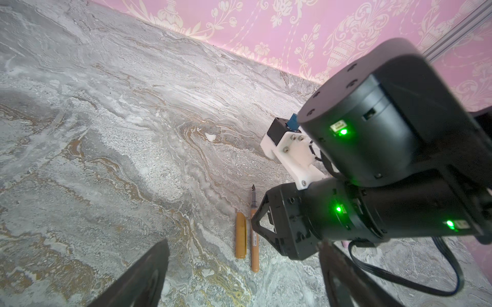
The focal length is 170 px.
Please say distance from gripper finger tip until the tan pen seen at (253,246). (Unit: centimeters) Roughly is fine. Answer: About 18 cm.
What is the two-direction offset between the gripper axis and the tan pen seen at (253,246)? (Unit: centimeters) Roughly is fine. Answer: Right 2 cm / down 14 cm.
